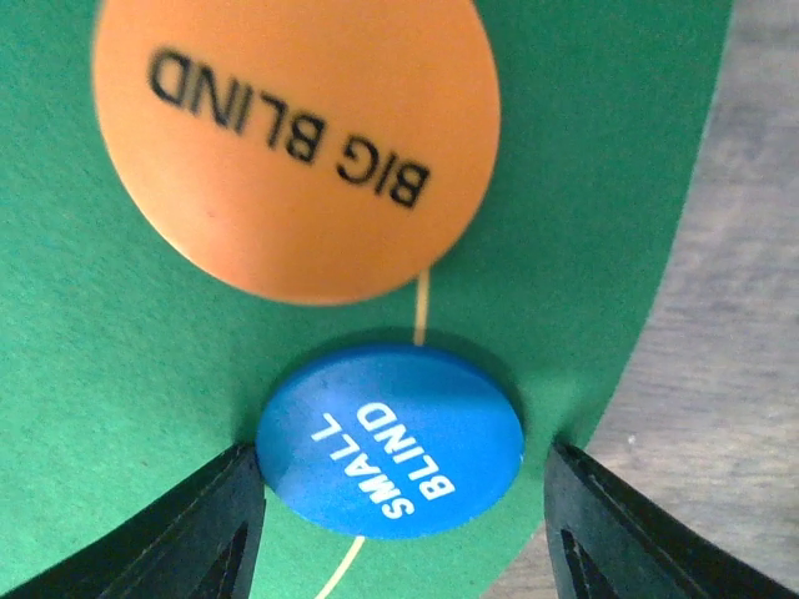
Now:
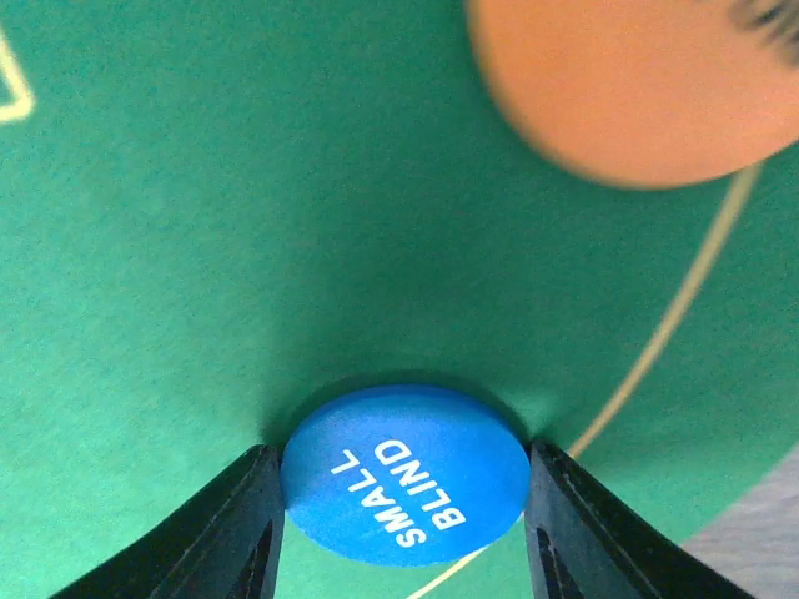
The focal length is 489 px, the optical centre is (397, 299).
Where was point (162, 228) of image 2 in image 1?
out of view
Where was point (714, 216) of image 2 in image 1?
[411, 316]
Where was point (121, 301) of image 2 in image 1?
out of view
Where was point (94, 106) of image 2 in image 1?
out of view
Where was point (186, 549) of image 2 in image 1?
on the gripper
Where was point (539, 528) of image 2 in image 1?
on the gripper
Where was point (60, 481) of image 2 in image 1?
out of view
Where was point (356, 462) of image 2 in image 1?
moved
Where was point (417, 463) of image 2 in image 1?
moved
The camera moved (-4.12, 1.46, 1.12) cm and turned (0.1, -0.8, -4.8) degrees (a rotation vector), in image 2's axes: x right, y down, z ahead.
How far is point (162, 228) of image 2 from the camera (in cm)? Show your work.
Match in image 1: out of view, so can't triangulate
Depth ≈ 7.2 cm
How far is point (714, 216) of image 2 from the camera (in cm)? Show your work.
Match in image 1: (411, 316)
Lens distortion: small
Corrected for the turn = (411, 316) rotated by (-0.1, 0.8, 4.8) degrees = (416, 318)
Disparity in x = 416 - 714 = -298 px
Pixels from centre = 416 - 397 = 19 px
Depth = (focal length * move right - pixels from centre * move ahead) / disparity = (489 * (-4.12) - 19 * 1.12) / (-298) = (-2014.68 - 21.28) / (-298) = -2035.96 / (-298) = 6.8 cm
